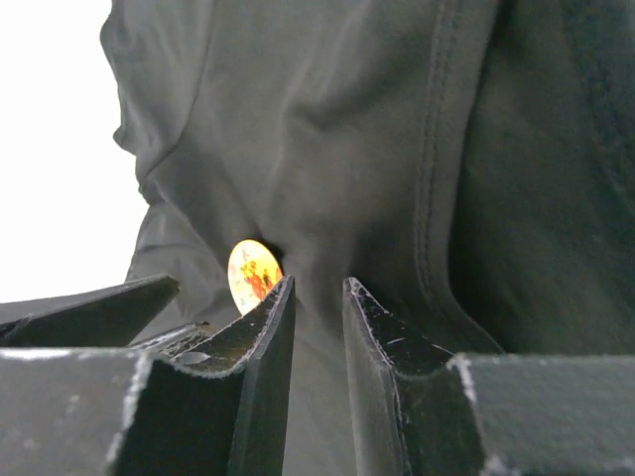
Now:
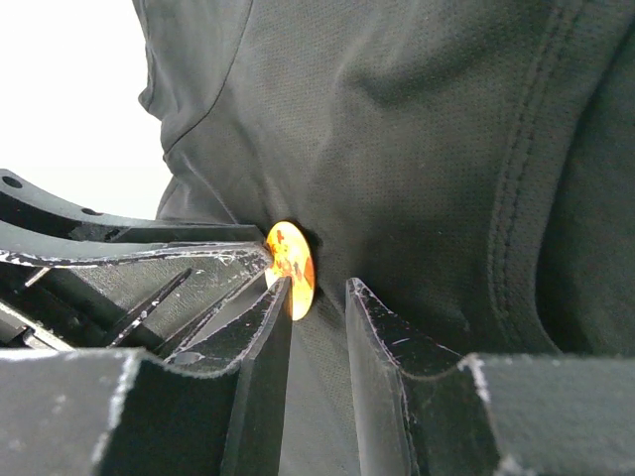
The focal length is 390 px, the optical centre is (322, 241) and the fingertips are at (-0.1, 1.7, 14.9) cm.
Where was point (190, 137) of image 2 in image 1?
[161, 168]
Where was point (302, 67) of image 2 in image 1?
[253, 102]
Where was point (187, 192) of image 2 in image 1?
[162, 220]
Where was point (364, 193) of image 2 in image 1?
[315, 206]
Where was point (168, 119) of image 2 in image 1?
[141, 153]
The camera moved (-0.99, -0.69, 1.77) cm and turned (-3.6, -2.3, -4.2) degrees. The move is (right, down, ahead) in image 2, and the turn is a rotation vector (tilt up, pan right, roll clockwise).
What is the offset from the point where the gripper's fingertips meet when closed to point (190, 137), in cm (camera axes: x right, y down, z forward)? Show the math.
In image 1: (161, 168)
Lens distortion: small
With the camera's turn undone = (161, 168) rotated by (3.6, 2.3, 4.2) degrees = (183, 133)
Parallax in x = 183 − 190 = -7 px, too small to triangulate
Depth ≈ 21.1 cm
Right of the camera = (x − centre x) × depth ÷ focal length = (190 − 322) × 21.1 ÷ 390 = -7.1 cm
Down from the camera = (y − centre y) × depth ÷ focal length = (137 − 241) × 21.1 ÷ 390 = -5.6 cm
From the fingertips = (right, down, depth) − fingertips = (-7.1, -5.6, 21.1) − (-0.1, 1.7, 14.9) = (-7.0, -7.3, 6.2) cm
Between the fingers? no
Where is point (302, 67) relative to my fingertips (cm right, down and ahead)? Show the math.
In image 1: (253, 102)
Lens distortion: small
With the camera's turn undone = (253, 102) rotated by (3.6, 2.3, 4.2) degrees = (279, 70)
Parallax in x = 279 − 302 = -23 px
Pixels from centre = 279 − 322 = -43 px
Depth = (focal length × move right − pixels from centre × move ahead) ÷ parallax = (390 × (-0.99) − (-43) × 1.77) ÷ (-23) = (-386.1 − (-76.11)) ÷ (-23) = -309.99 ÷ (-23) = 13.5 cm
Right of the camera = (x − centre x) × depth ÷ focal length = (302 − 322) × 13.5 ÷ 390 = -0.7 cm
Down from the camera = (y − centre y) × depth ÷ focal length = (67 − 241) × 13.5 ÷ 390 = -6.0 cm
From the fingertips = (right, down, depth) − fingertips = (-0.7, -6.0, 13.5) − (-0.1, 1.7, 14.9) = (-0.6, -7.7, -1.4) cm
Between the fingers? no
